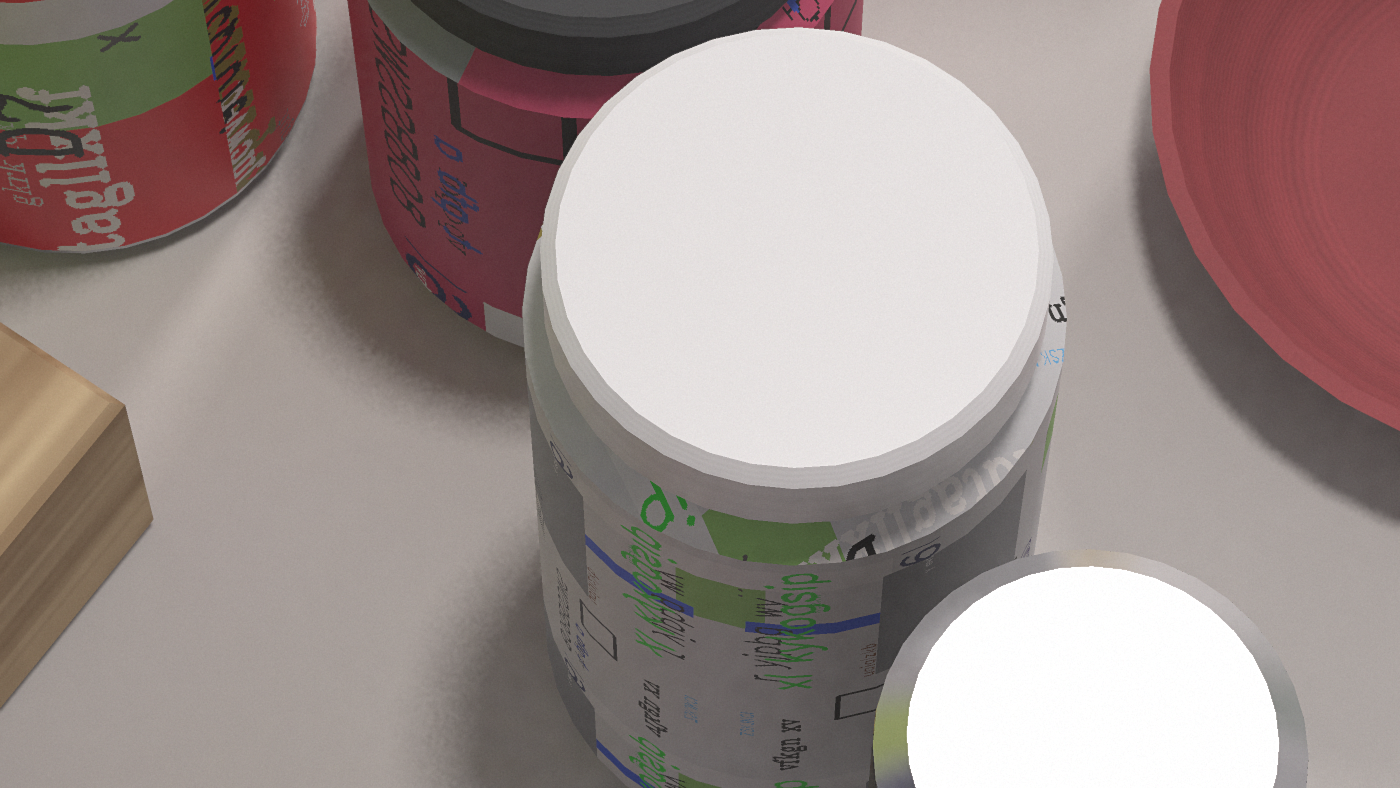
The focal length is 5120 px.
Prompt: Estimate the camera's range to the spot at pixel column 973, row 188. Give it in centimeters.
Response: 65.4 centimeters

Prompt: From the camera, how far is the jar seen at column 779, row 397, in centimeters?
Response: 64.2 centimeters

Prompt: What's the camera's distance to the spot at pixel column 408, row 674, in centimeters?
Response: 76.7 centimeters

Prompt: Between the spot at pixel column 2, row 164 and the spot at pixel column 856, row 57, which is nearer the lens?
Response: the spot at pixel column 856, row 57

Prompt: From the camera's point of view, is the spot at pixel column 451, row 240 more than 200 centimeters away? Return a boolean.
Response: false

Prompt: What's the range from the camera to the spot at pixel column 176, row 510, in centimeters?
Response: 77.8 centimeters

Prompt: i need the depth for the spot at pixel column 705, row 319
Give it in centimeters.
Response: 64.6 centimeters

